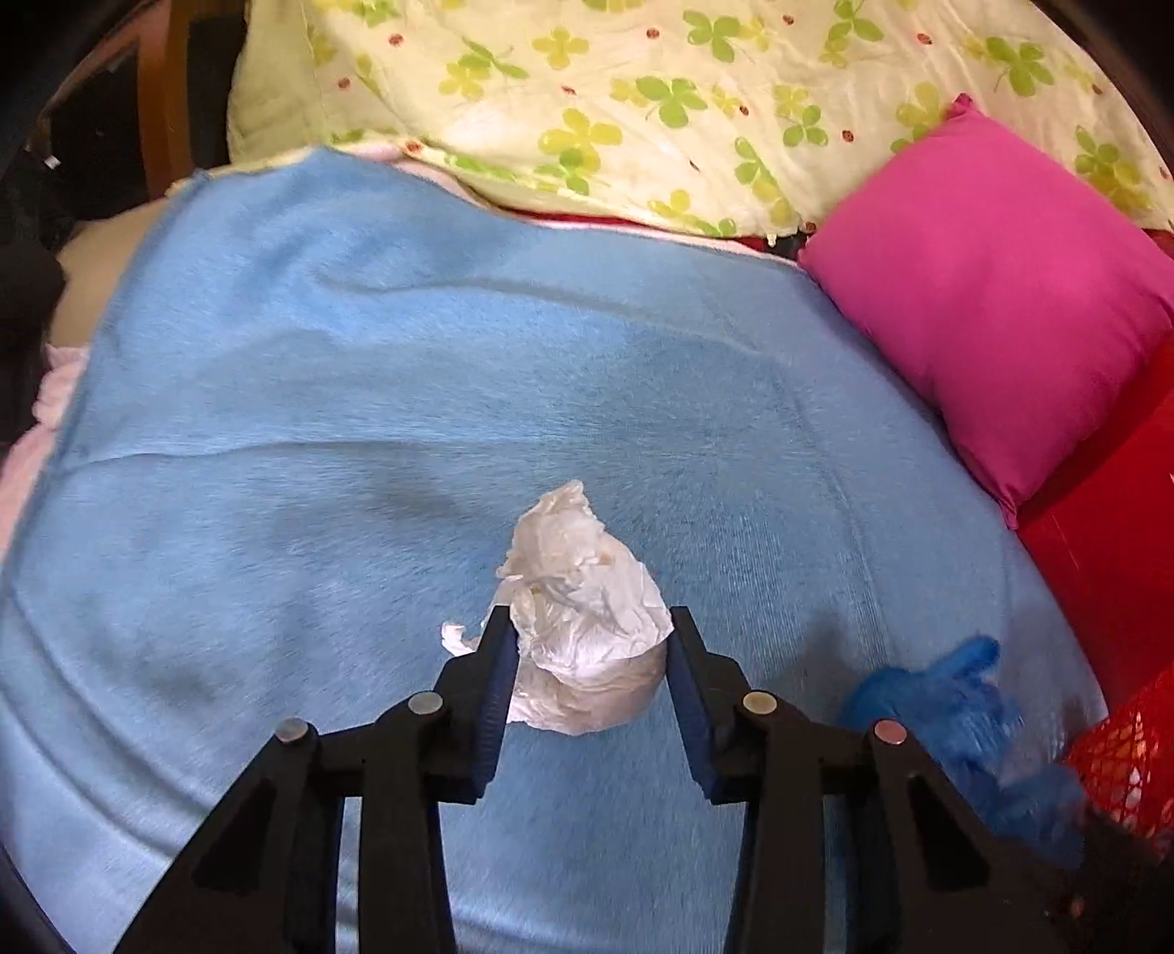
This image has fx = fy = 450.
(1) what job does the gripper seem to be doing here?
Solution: picking up crumpled trash
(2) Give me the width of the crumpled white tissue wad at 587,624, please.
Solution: A grasp on the crumpled white tissue wad at 587,624 requires a jaw opening of about 4.0 centimeters.
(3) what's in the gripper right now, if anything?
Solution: The gripper is holding a crumpled white wad that looks like tissue paper.
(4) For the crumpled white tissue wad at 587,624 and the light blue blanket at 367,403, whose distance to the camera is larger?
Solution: Given the crumpled white tissue wad at 587,624 and the light blue blanket at 367,403, the farther one from the lens is the light blue blanket.
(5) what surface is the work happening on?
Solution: a fuzzy light blue blanket
